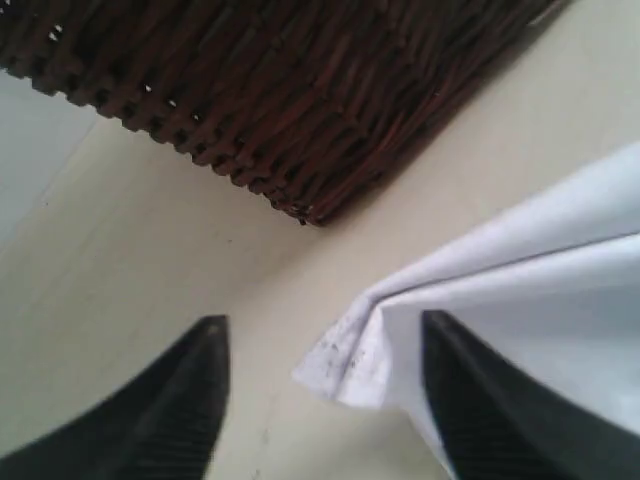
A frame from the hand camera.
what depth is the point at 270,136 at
8.9 inches
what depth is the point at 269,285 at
12.6 inches
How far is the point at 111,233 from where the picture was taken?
16.4 inches
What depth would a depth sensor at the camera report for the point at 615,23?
10.5 inches
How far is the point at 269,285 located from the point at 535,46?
8.5 inches
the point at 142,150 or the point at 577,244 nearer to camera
the point at 577,244
